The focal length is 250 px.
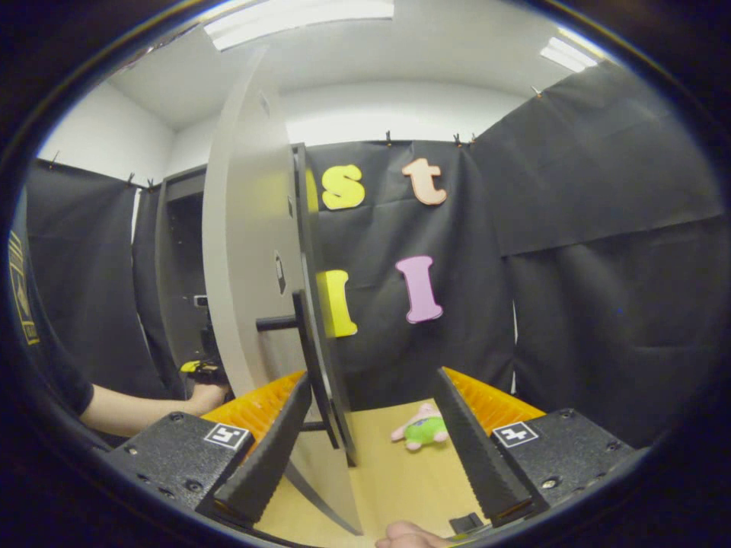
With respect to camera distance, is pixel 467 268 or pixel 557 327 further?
pixel 467 268

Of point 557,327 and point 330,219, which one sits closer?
point 557,327

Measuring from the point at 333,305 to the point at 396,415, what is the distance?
0.526 meters

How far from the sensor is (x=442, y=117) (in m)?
1.097

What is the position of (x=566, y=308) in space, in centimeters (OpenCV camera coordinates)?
(69.0, 12.9, 62.2)

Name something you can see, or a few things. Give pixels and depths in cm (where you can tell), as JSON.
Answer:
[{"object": "small pink-and-green plush toy", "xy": [422, 428], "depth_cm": 52.5}, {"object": "wooden tabletop", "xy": [397, 479]}, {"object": "cabinet door", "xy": [246, 251]}]

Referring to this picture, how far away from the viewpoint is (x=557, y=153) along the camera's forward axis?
1.803 ft

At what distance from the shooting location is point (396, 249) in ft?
3.225

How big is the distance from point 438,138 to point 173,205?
48.85 inches

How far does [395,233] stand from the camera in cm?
99.2

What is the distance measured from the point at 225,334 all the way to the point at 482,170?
124.1 cm

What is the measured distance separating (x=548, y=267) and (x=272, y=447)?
95.4 centimetres

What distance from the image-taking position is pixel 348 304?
0.945 metres

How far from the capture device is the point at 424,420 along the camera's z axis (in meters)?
0.538

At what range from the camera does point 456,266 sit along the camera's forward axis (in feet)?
3.163

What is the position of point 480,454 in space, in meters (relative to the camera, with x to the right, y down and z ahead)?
(0.044, 0.078, 0.061)

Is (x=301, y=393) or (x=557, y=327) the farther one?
(x=557, y=327)

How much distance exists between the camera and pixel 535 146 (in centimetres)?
63.7
